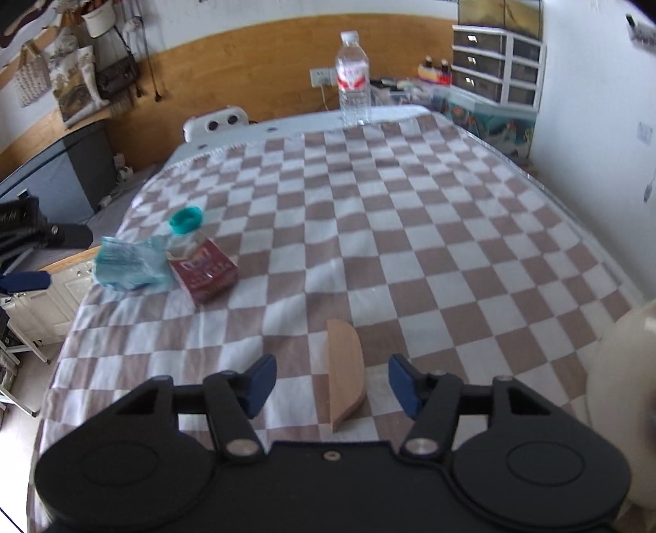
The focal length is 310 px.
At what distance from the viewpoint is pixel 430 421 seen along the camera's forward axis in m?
0.066

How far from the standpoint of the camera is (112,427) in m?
0.053

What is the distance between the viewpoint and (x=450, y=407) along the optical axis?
0.072 metres

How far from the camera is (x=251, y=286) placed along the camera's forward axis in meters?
0.291

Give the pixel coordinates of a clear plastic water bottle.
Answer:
(353, 80)

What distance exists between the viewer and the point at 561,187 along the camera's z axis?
2.745 feet

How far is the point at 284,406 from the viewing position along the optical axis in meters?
0.204

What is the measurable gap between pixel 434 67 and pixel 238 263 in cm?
140.4

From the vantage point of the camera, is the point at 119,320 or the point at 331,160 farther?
the point at 331,160

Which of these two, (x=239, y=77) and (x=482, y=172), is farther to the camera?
(x=239, y=77)

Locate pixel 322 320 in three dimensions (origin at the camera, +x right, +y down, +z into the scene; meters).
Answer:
(-0.010, 0.030, 0.256)

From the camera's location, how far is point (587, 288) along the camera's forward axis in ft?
0.807

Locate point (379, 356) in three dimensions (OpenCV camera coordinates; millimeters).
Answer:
(34, 55, 228)

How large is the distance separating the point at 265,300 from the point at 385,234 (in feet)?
0.487

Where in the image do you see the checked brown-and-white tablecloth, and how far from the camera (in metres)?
(410, 229), 0.333 metres

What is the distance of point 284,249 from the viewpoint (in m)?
0.326

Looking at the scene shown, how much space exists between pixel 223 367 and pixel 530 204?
0.424 metres

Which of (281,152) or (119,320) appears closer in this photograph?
(119,320)

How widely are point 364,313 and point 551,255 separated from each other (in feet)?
0.760
